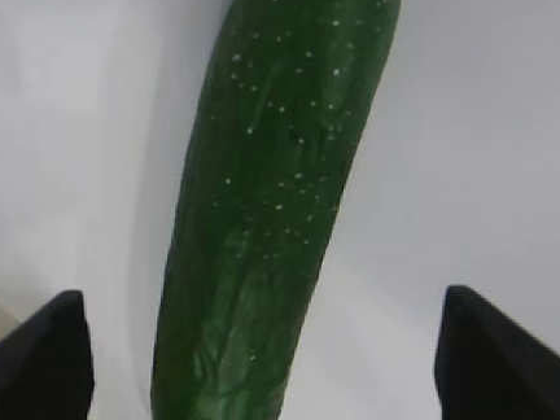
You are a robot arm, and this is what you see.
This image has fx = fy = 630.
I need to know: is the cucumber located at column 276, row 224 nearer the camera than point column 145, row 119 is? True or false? True.
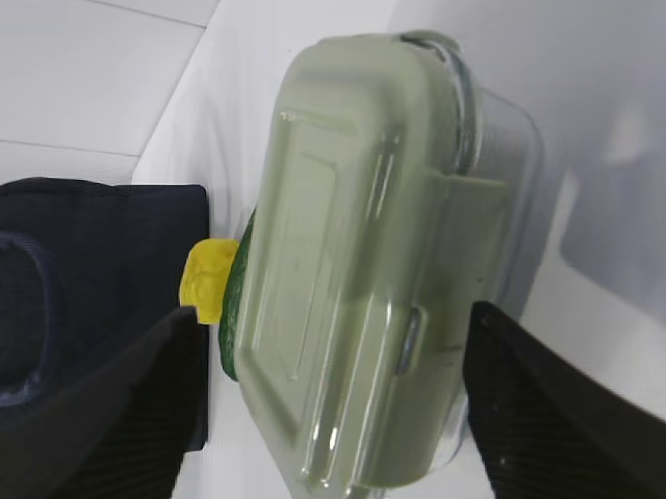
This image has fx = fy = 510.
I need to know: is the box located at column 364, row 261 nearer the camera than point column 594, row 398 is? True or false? False.
